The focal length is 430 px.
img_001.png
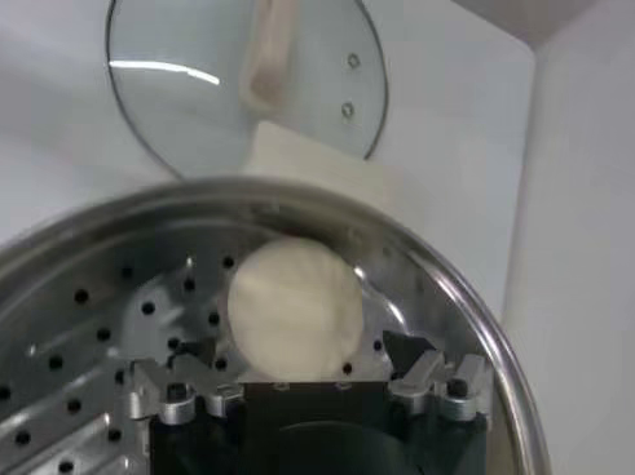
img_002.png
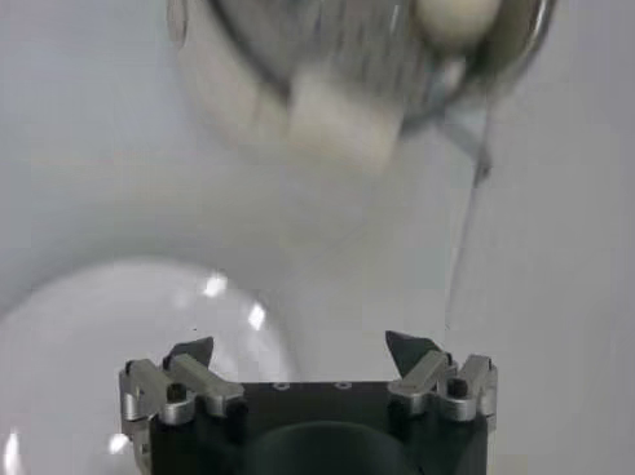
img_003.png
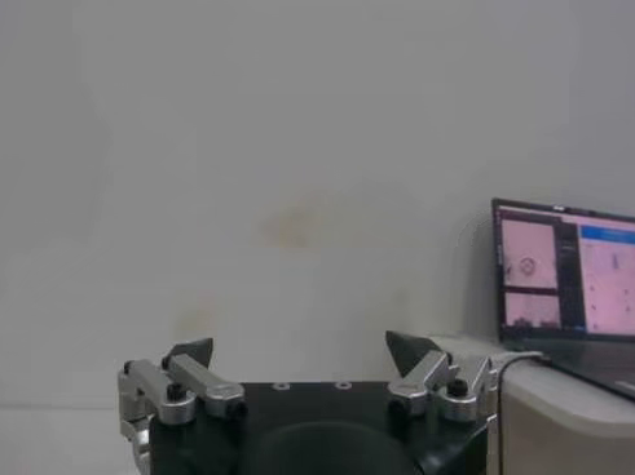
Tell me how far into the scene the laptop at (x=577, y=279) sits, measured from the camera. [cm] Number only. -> 81.2
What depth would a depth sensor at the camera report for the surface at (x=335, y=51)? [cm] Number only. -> 76.0
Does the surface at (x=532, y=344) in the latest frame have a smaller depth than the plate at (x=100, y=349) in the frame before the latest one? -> no
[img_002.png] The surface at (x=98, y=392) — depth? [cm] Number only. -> 38.0
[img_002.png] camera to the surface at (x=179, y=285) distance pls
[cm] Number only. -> 41.9
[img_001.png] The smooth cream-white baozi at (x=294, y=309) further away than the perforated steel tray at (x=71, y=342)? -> yes
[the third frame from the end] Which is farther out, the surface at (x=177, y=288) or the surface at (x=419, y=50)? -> surface at (x=419, y=50)
